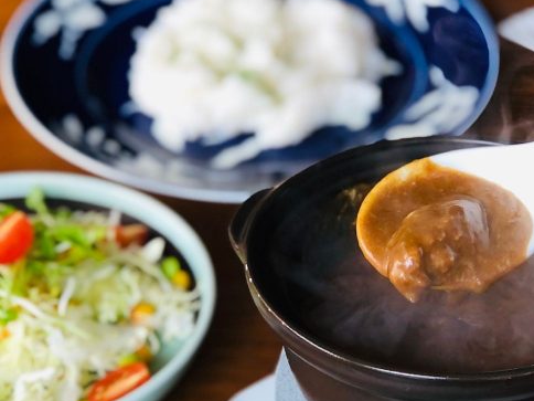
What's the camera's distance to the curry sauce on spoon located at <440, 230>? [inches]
It's 17.2 in away.
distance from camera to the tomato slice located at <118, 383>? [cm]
It's about 55.5 cm away.
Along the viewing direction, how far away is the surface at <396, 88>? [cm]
I'd estimate 73.0 cm.
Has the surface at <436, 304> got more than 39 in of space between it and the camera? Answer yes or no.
no
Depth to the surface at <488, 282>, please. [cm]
The camera is 44.2 cm from the surface at <488, 282>.
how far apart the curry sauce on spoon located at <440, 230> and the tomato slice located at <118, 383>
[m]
Somewhere around 0.189 m.
